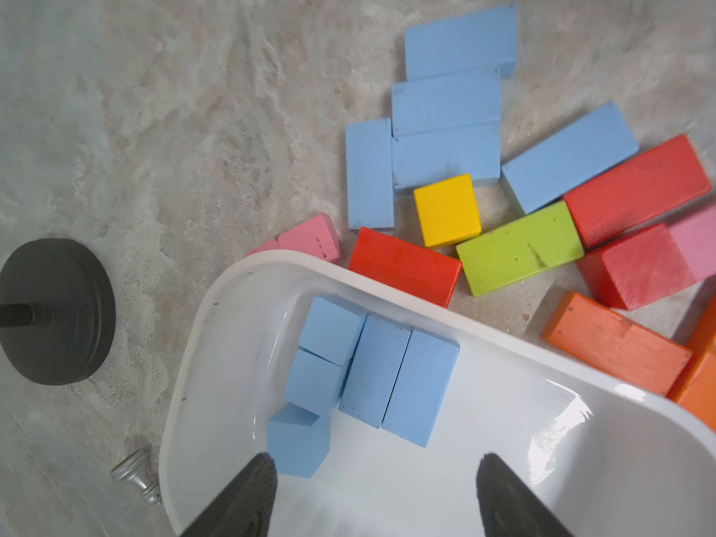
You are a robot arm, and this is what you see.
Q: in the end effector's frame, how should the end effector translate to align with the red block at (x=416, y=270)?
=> Move 21 millimeters to the right and 22 millimeters up to align with the red block at (x=416, y=270).
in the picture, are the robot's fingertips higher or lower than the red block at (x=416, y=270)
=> The robot's fingertips are lower in the picture.
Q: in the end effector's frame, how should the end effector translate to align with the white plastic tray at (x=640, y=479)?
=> Move 133 millimeters to the right and 61 millimeters down to align with the white plastic tray at (x=640, y=479).
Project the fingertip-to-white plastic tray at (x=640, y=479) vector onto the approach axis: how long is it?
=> Looks like 35 millimeters.
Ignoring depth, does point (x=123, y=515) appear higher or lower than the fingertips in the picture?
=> Point (x=123, y=515) is lower in the picture.
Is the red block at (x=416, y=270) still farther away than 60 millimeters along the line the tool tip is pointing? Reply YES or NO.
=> YES
